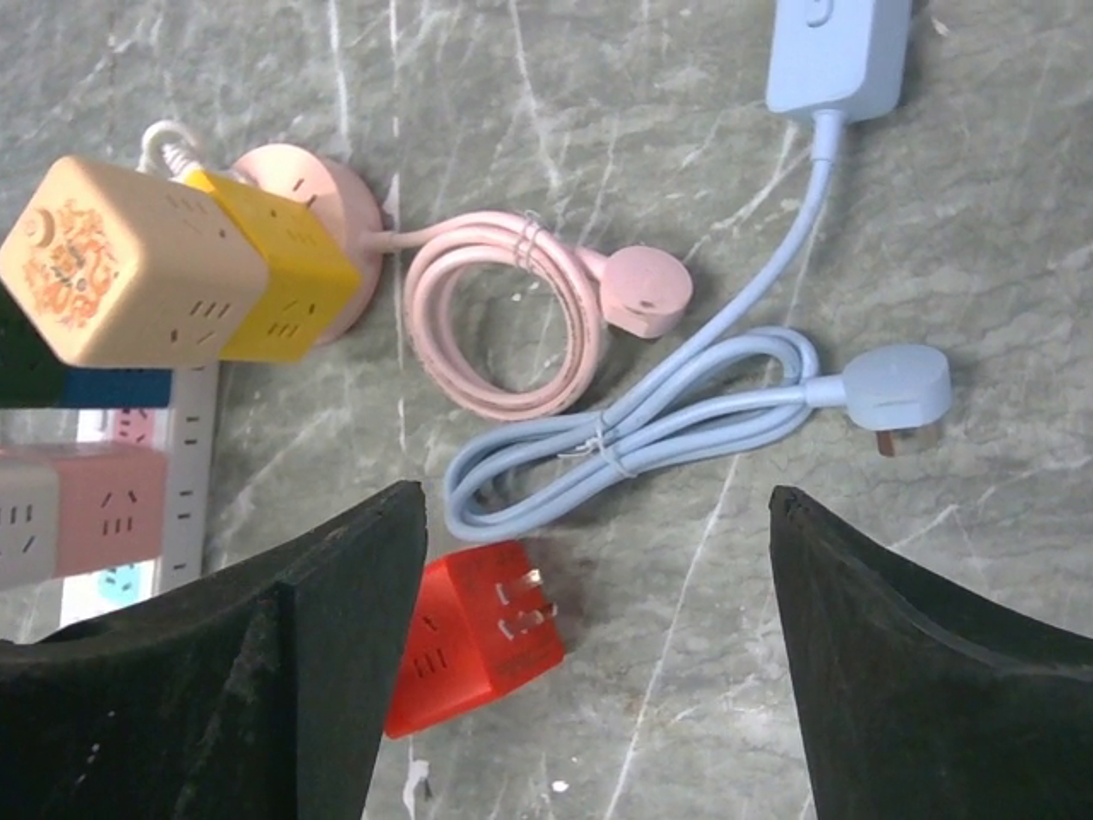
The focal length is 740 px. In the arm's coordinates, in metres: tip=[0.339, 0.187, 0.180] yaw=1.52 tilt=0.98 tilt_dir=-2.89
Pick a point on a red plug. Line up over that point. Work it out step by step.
Red plug: at (485, 644)
Spot straight below the gripper: (782, 468)
Offset right in the image ≈ -0.105 m
Offset up in the image ≈ -0.069 m
Image right, in the arm's axes = (cos(yaw), sin(yaw)) = (cos(1.52), sin(1.52)) = (0.051, 0.999)
Image up, in the arm's axes = (-sin(yaw), cos(yaw)) = (-0.999, 0.051)
Move = offset right · image right + offset up · image up = -0.105 · (0.051, 0.999) + (-0.069) · (-0.999, 0.051) = (0.064, -0.108) m
Target = tip + move = (0.339, 0.187) + (0.064, -0.108) = (0.403, 0.079) m
Distance to move = √(0.064² + (-0.108)²) = 0.126 m
Lined up already (within 0.02 m)? 0.126 ≥ 0.02, so no
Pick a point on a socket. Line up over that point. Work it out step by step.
Socket: at (128, 265)
Spot straight below the gripper: (782, 468)
Offset right in the image ≈ -0.181 m
Offset up in the image ≈ 0.069 m
Image right, in the arm's axes = (cos(yaw), sin(yaw)) = (cos(1.52), sin(1.52)) = (0.051, 0.999)
Image up, in the arm's axes = (-sin(yaw), cos(yaw)) = (-0.999, 0.051)
Move = offset right · image right + offset up · image up = -0.181 · (0.051, 0.999) + 0.069 · (-0.999, 0.051) = (-0.078, -0.177) m
Target = tip + move = (0.339, 0.187) + (-0.078, -0.177) = (0.261, 0.010) m
Distance to move = √((-0.078)² + (-0.177)²) = 0.193 m
Lined up already (within 0.02 m)? 0.193 ≥ 0.02, so no
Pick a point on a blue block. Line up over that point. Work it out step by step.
Blue block: at (99, 388)
Spot straight below the gripper: (782, 468)
Offset right in the image ≈ -0.319 m
Offset up in the image ≈ 0.037 m
Image right, in the arm's axes = (cos(yaw), sin(yaw)) = (cos(1.52), sin(1.52)) = (0.051, 0.999)
Image up, in the arm's axes = (-sin(yaw), cos(yaw)) = (-0.999, 0.051)
Move = offset right · image right + offset up · image up = -0.319 · (0.051, 0.999) + 0.037 · (-0.999, 0.051) = (-0.053, -0.317) m
Target = tip + move = (0.339, 0.187) + (-0.053, -0.317) = (0.286, -0.130) m
Distance to move = √((-0.053)² + (-0.317)²) = 0.321 m
Lined up already (within 0.02 m)? 0.321 ≥ 0.02, so no
